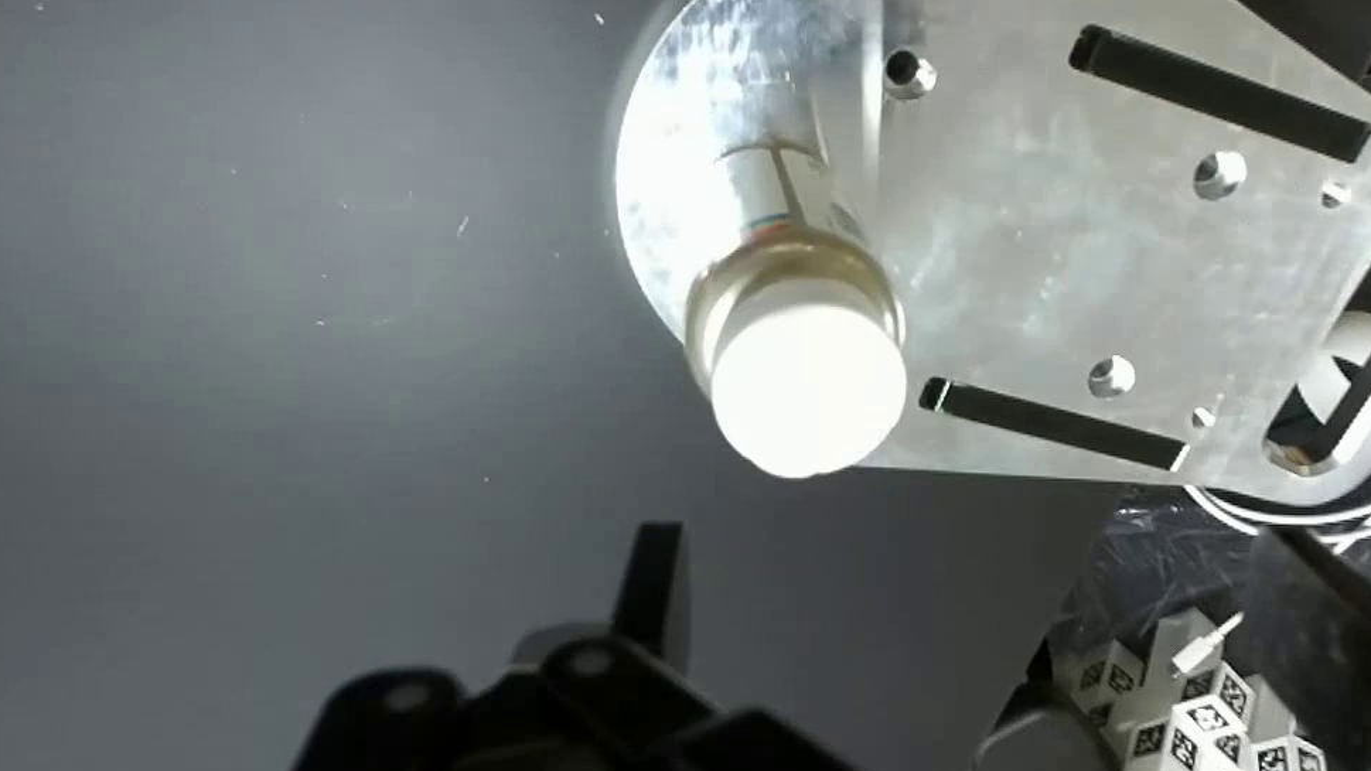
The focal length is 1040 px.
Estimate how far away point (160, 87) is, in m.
0.291
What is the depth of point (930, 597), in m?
0.404
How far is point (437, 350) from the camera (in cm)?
33.6
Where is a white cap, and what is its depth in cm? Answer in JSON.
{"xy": [808, 367], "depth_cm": 19.3}
